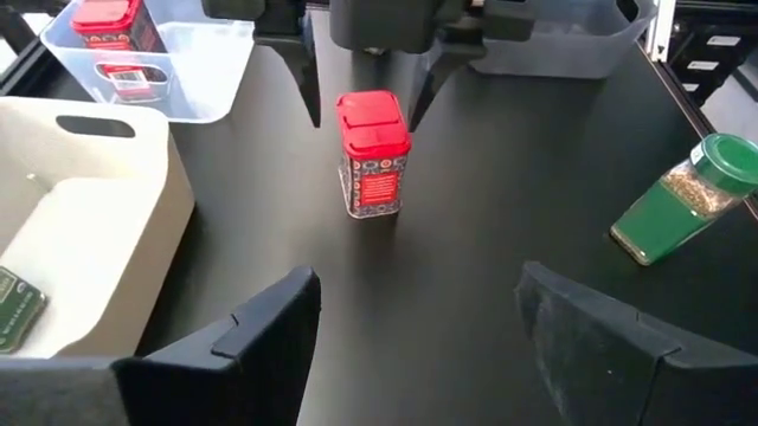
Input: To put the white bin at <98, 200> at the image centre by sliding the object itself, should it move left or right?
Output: Right
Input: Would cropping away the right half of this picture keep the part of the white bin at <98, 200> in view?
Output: Yes
